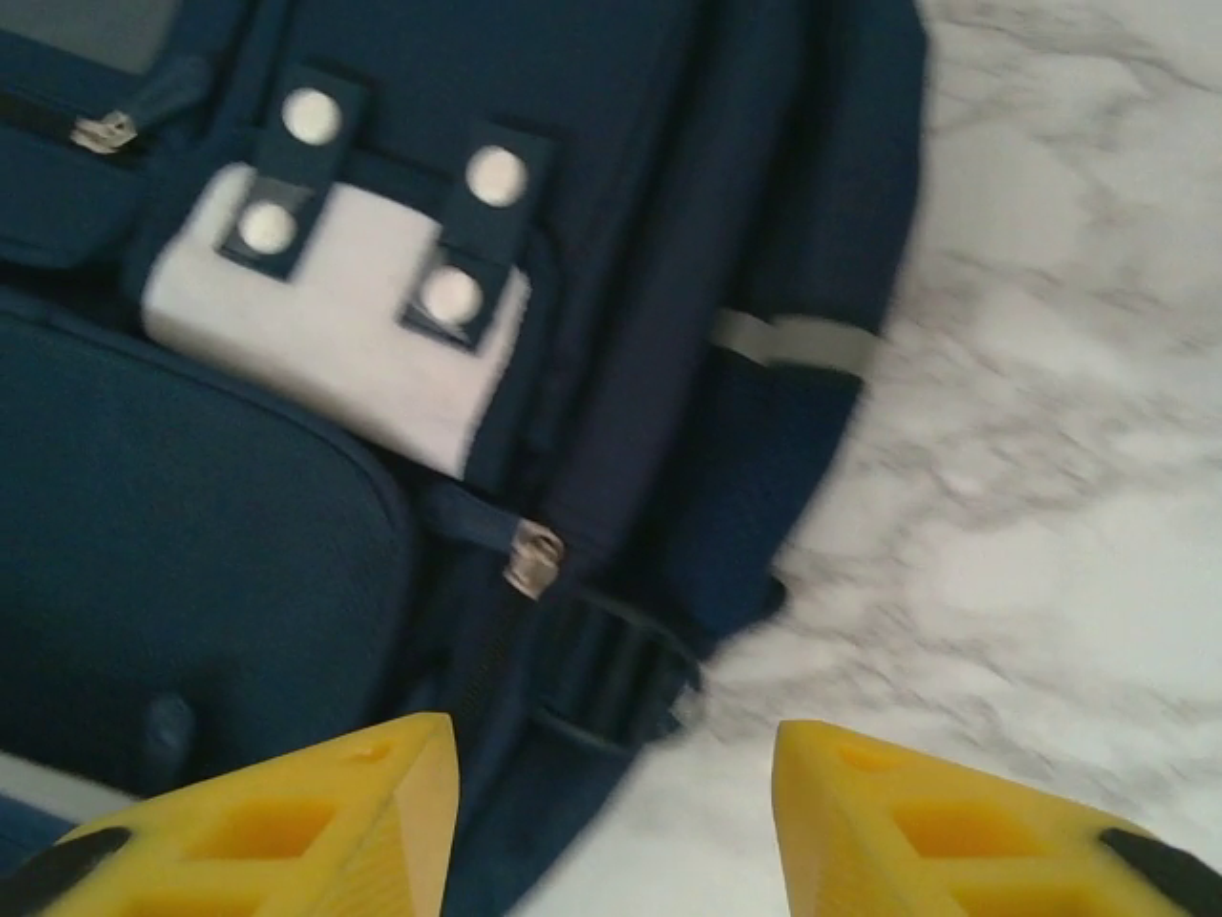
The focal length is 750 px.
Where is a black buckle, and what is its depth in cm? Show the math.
Position in the image: (613, 669)
Opposite edges: (590, 748), (641, 609)
Apparent span = sqrt((641 - 590)**2 + (748 - 609)**2) = 148 px
True span ~ 3.3 cm
Depth = focal length * true span / apparent span = 750 * 3.3 / 148 = 16.7 cm
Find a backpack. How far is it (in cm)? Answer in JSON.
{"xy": [440, 329], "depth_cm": 19.2}
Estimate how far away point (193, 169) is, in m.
0.22
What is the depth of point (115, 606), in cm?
18.7
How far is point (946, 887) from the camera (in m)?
0.06
